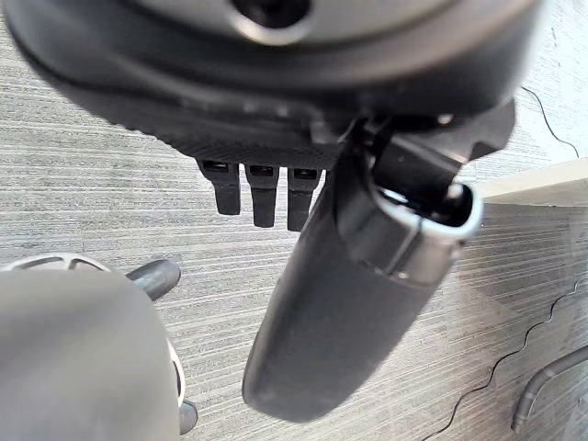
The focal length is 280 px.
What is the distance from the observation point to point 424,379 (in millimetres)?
877

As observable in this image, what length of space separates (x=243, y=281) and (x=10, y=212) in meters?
0.448

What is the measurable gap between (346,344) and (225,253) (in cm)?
61.8

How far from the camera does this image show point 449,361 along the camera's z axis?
3.054ft

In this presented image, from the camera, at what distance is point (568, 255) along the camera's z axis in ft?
4.370

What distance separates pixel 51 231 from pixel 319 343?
0.666m

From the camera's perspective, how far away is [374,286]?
2.29 inches

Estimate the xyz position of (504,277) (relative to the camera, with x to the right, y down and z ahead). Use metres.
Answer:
(0.781, 0.186, 1.102)

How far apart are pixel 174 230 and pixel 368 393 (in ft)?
2.232

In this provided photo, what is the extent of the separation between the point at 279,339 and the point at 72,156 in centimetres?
67.7

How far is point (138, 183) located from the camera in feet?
1.931

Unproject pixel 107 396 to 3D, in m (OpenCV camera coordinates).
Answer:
(-0.123, 0.103, 0.172)

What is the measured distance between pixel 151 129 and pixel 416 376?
1.006m

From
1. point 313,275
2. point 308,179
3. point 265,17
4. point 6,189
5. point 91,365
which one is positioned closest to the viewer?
point 265,17

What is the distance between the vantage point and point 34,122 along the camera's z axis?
0.525 m

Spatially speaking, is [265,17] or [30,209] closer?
[265,17]

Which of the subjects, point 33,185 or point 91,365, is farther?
point 33,185

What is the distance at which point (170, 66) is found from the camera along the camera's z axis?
0.044 m

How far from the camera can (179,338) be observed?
60.1cm

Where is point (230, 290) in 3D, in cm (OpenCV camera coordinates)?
(-18.0, 14.0, 65.1)

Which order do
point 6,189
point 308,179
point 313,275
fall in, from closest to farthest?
point 313,275, point 308,179, point 6,189

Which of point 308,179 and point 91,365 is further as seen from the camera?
point 91,365

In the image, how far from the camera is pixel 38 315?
173 mm
